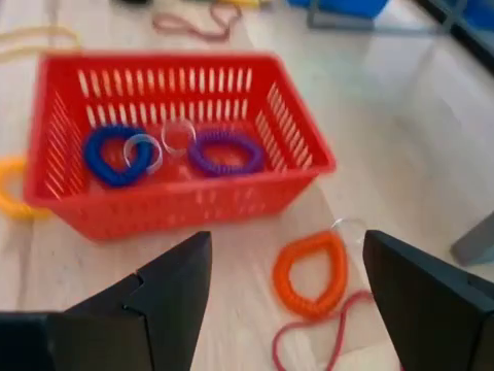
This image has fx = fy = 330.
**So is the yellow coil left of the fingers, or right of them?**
left

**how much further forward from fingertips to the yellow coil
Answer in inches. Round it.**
4 in

